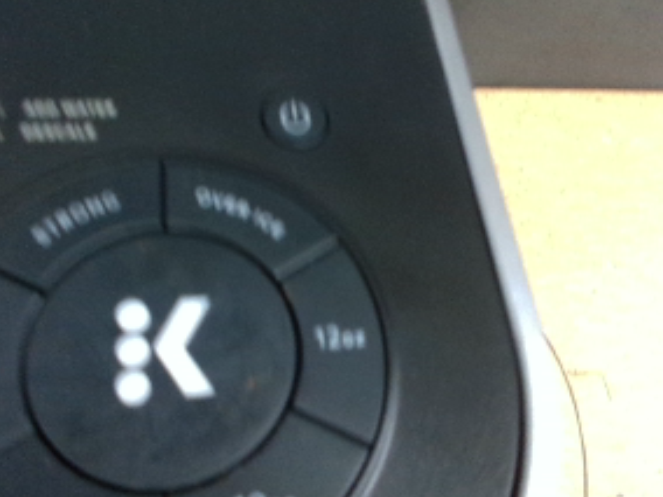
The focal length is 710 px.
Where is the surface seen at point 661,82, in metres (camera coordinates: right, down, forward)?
(0.258, -0.130, 0.563)

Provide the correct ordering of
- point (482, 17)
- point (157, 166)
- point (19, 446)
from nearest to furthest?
point (19, 446)
point (157, 166)
point (482, 17)

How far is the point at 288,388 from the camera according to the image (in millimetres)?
104

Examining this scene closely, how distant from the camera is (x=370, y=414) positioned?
0.341 ft

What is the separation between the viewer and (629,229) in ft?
1.67

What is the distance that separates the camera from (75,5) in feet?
0.43

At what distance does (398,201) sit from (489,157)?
0.02m

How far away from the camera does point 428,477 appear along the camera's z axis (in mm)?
102

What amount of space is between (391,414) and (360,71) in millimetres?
65

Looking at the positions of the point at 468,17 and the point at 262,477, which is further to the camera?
the point at 468,17

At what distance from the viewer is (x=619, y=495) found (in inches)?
16.41

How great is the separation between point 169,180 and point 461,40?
42.8 cm

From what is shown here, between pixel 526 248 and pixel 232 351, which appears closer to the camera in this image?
pixel 232 351

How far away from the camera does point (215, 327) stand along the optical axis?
0.11 m

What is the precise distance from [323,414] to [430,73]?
0.07 m

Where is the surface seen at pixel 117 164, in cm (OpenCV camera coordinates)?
(-3.5, -1.4, 11.7)

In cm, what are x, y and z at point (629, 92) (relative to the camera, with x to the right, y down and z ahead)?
(23.6, -12.4, 57.2)

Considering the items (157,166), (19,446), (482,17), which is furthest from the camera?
(482,17)

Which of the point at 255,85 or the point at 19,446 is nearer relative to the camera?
the point at 19,446

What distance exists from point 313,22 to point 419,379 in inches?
2.85

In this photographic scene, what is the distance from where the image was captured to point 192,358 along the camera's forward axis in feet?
0.34

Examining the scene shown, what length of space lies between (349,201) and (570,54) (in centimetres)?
45.7

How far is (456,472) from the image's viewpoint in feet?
0.34
